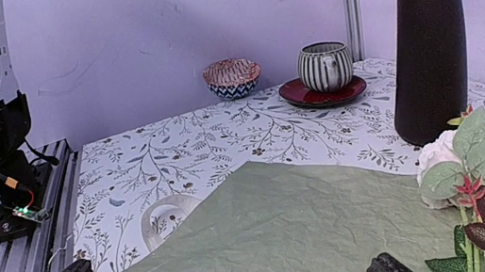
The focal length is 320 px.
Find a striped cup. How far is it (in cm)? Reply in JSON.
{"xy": [324, 62], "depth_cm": 51.1}
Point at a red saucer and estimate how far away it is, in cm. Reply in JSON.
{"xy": [294, 92], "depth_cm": 56.9}
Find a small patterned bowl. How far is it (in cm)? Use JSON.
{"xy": [231, 78], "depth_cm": 64.1}
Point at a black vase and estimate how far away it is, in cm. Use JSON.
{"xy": [430, 37], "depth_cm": 29.8}
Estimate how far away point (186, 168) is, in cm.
41.4
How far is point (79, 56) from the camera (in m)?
0.574
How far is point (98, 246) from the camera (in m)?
0.288
